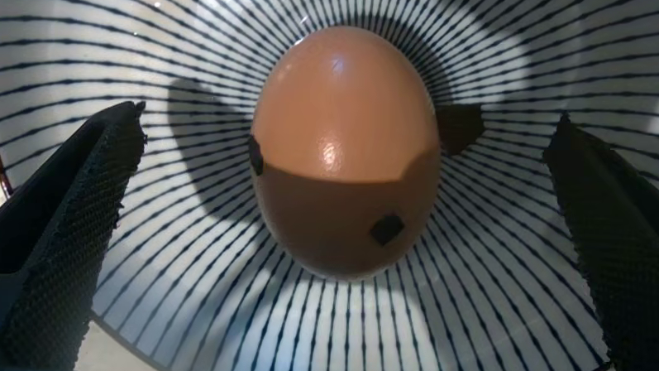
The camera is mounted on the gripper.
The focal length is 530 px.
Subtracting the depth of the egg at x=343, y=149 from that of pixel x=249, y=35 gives 3 cm.
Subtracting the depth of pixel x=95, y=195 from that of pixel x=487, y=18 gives 4 cm.
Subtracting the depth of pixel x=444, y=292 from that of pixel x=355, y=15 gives -3 cm.
